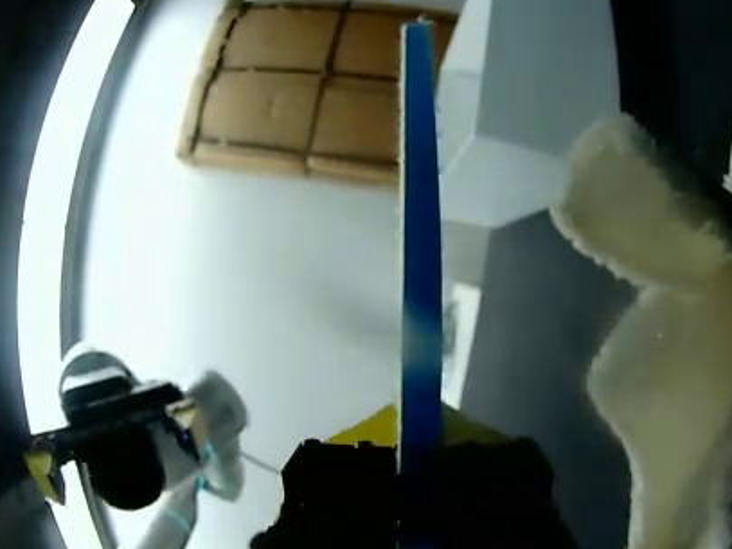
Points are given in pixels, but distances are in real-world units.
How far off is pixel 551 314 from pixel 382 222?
3.864ft

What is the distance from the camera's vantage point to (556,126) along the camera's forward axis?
27.3 cm

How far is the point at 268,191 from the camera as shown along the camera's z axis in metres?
1.549

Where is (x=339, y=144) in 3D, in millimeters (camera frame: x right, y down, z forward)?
(-110, -486, 1382)

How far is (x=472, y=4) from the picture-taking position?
16.71 inches

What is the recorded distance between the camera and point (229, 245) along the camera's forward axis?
1.570m

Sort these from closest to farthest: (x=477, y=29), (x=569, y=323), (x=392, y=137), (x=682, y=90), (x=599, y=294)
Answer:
(x=682, y=90), (x=599, y=294), (x=569, y=323), (x=477, y=29), (x=392, y=137)

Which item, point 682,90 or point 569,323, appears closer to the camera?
point 682,90

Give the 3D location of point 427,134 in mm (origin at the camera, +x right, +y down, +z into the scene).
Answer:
(15, -37, 94)

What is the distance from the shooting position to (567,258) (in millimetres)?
360

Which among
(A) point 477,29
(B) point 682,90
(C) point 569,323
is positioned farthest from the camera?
(A) point 477,29

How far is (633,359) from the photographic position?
0.392 ft

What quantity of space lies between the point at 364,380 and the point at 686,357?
1522 mm

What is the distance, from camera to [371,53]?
1.352 metres

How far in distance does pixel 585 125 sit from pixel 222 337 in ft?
5.270

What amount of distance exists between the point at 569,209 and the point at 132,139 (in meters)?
2.068

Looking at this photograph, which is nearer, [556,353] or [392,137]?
[556,353]

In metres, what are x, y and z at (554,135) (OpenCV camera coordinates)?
(0.154, -0.116, 0.273)

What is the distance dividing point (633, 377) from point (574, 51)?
0.307 meters

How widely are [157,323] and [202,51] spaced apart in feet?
4.368

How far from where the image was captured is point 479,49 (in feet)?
1.627

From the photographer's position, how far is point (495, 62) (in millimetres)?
271

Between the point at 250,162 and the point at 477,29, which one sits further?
the point at 250,162
